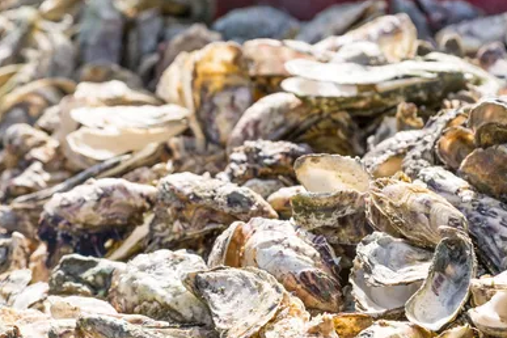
distance from camera to the cracked shell at x=283, y=258	869mm.
